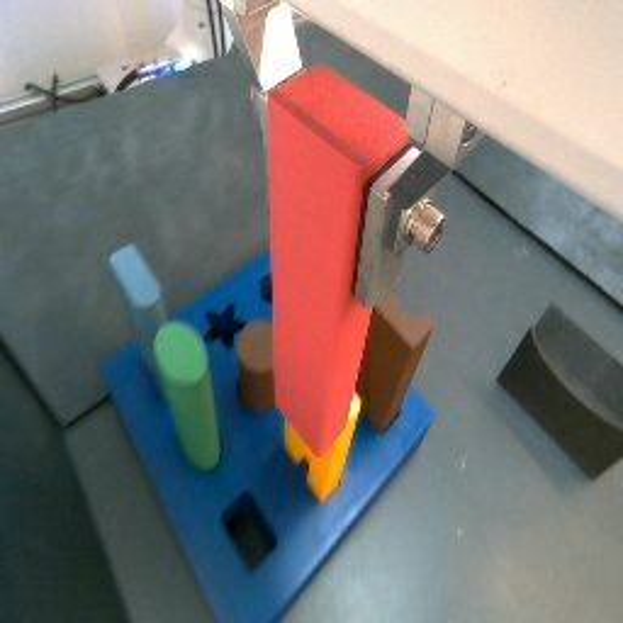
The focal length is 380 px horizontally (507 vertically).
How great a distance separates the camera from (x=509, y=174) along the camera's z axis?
60.4cm

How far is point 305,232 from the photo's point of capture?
133mm

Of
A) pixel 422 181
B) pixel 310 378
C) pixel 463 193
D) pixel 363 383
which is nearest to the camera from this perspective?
pixel 422 181

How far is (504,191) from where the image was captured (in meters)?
0.606

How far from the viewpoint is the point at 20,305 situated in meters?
0.347

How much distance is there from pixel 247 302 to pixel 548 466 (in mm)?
347

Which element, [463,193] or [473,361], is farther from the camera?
[463,193]

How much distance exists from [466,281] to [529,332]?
13.8 cm

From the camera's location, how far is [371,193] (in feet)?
0.348

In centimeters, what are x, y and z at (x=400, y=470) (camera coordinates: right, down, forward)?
(9.7, 11.9, 38.5)

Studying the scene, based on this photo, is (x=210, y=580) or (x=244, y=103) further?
(x=244, y=103)

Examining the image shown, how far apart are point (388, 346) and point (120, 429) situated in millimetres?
273

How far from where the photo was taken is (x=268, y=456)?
0.328 m

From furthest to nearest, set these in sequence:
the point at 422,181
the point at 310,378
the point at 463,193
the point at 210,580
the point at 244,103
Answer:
the point at 463,193 > the point at 244,103 > the point at 210,580 > the point at 310,378 > the point at 422,181

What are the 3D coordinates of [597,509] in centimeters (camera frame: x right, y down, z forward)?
(29.6, 14.8, 38.2)

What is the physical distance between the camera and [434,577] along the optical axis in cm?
33.8

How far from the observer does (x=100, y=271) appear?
38.2 cm

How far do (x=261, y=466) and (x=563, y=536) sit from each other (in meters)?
0.297

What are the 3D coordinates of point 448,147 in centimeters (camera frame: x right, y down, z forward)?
(3.5, -3.1, 9.3)

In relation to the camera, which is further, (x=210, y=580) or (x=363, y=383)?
(x=363, y=383)

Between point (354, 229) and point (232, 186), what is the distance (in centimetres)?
36.5

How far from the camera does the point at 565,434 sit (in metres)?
0.403

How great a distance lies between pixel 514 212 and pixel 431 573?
1.461ft
